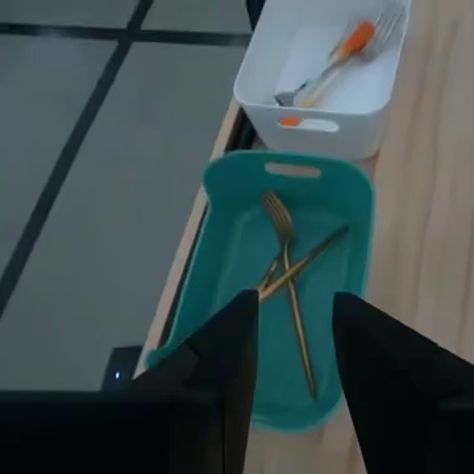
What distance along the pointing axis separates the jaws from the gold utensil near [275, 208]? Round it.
Approx. 29 cm.

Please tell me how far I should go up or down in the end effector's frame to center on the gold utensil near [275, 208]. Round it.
5 cm down.

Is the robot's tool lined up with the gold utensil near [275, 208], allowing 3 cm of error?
No

